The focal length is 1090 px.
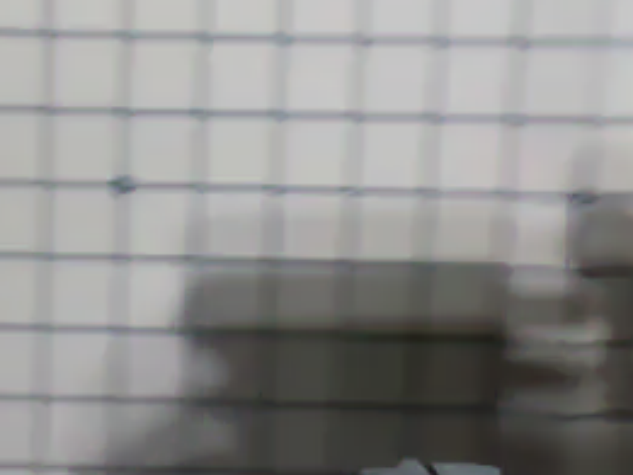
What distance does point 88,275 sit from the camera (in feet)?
1.170

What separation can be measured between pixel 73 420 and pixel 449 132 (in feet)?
0.514

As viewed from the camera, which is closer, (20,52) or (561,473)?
(20,52)

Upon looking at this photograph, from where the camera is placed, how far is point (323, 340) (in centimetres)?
36.3

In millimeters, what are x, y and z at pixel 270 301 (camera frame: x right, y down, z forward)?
(-15, 21, 360)

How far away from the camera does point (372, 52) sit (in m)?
0.349

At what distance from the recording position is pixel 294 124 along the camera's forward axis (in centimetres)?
35.1

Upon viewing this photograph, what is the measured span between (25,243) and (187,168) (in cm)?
5.9

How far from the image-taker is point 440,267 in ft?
1.181

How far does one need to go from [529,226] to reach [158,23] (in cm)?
13.5

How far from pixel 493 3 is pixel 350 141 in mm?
61

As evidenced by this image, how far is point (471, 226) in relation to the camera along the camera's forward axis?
358 millimetres

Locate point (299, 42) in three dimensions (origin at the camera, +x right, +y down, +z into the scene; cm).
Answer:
(-0.5, -6.2, 34.8)

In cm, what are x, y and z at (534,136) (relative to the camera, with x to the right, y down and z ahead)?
(6.9, -3.2, 35.5)

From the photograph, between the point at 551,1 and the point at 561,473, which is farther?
the point at 561,473

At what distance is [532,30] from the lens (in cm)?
35.0

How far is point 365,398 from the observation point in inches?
14.40

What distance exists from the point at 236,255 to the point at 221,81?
0.186 ft

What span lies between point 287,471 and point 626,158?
15.0 centimetres

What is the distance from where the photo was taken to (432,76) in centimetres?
35.1
